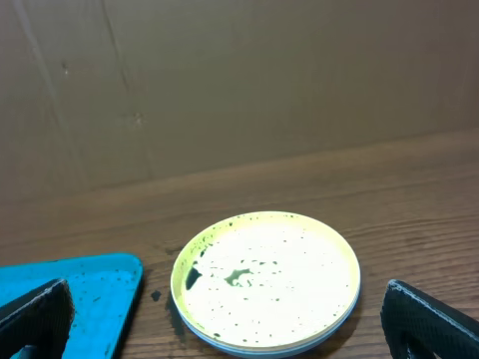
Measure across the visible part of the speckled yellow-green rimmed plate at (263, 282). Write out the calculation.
Real span ≈ 18.0 cm
Edges: (171, 285), (360, 285)
Span in pixels = 360 − 171 = 189 px
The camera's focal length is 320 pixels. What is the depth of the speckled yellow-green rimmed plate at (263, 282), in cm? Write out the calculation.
Distance from the camera = focal length × real span ÷ span in pixels = 320 × 18.0 ÷ 189 = 30.5 cm
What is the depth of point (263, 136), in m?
0.602
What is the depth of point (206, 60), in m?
0.547
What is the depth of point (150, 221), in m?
0.501
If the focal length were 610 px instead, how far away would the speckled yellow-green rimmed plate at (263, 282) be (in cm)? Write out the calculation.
Distance from the camera = focal length × real span ÷ span in pixels = 610 × 18.0 ÷ 189 = 58.1 cm
